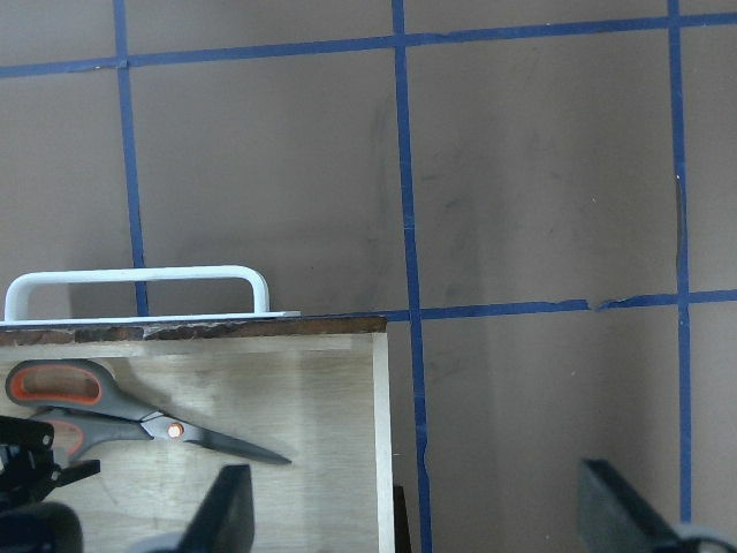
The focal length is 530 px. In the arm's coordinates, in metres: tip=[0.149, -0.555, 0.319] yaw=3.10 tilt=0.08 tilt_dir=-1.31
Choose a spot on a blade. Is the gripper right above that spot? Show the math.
Blade: pixel (157, 426)
Going straight down, the gripper lands at: (394, 336)
Error right in the picture: about -0.166 m
Error up in the picture: about -0.045 m
Picture right, in the arm's axes = (cos(yaw), sin(yaw)) = (cos(3.10), sin(3.10)) = (-0.999, 0.042)
Picture up, in the arm's axes = (-sin(yaw), cos(yaw)) = (-0.042, -0.999)
Move = error right * picture right + error up * picture up = -0.166 * (-0.999, 0.042) + (-0.045) * (-0.042, -0.999) = (0.168, 0.038) m
Goal = tip + move = (0.149, -0.555) + (0.168, 0.038) = (0.317, -0.517) m
Length of the move = sqrt(0.168^2 + 0.038^2) = 0.172 m
Lined up (within 0.02 m)? 0.172 >= 0.02, so no
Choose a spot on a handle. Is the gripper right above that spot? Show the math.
Handle: pixel (81, 385)
Going straight down, the gripper lands at: (394, 336)
Error right in the picture: about -0.220 m
Error up in the picture: about -0.016 m
Picture right, in the arm's axes = (cos(yaw), sin(yaw)) = (cos(3.10), sin(3.10)) = (-0.999, 0.042)
Picture up, in the arm's axes = (-sin(yaw), cos(yaw)) = (-0.042, -0.999)
Move = error right * picture right + error up * picture up = -0.220 * (-0.999, 0.042) + (-0.016) * (-0.042, -0.999) = (0.220, 0.007) m
Goal = tip + move = (0.149, -0.555) + (0.220, 0.007) = (0.369, -0.548) m
Length of the move = sqrt(0.220^2 + 0.007^2) = 0.220 m
Lined up (within 0.02 m)? 0.220 >= 0.02, so no
